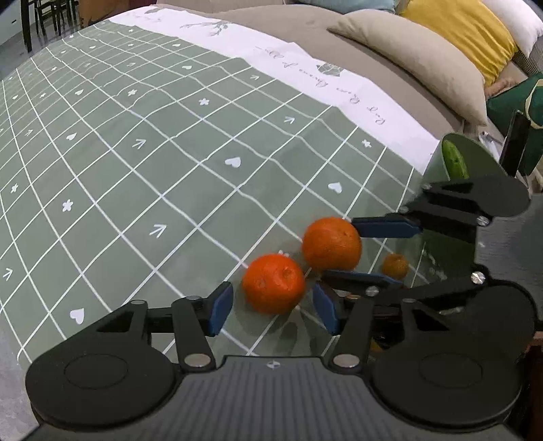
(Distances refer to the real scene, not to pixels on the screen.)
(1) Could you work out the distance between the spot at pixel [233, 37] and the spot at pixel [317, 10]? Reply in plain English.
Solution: ~470 mm
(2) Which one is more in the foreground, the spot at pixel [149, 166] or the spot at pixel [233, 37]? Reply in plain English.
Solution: Should be the spot at pixel [149, 166].
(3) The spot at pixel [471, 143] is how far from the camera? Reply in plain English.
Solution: That's 242 mm.
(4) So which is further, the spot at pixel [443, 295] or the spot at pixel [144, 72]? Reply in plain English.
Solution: The spot at pixel [144, 72], it's more distant.
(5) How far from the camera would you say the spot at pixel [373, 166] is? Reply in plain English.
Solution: I'd say 282 mm.
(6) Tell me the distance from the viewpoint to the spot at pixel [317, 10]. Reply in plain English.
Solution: Looks like 607 mm.
